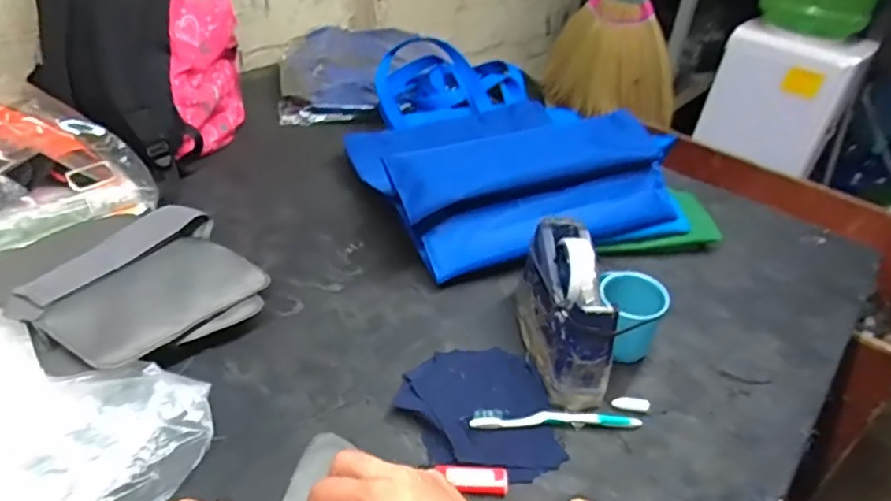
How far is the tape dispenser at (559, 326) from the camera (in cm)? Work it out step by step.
Opposite edges: (541, 219), (593, 408)
Real size across the line of sight ≈ 21.8 cm
Size in pixels = √((593 − 541)² + (408 − 219)²) = 196 px
Focal length ≈ 620 px
Depth = focal length × real size ÷ size in pixels = 620 × 21.8 ÷ 196 = 69.0 cm
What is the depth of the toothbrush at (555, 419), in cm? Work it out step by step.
Opposite edges: (469, 420), (639, 419)
Real size across the line of sight ≈ 17.1 cm
Size in pixels = √((639 − 469)² + (420 − 419)²) = 170 px
Depth = focal length × real size ÷ size in pixels = 620 × 17.1 ÷ 170 = 62.4 cm
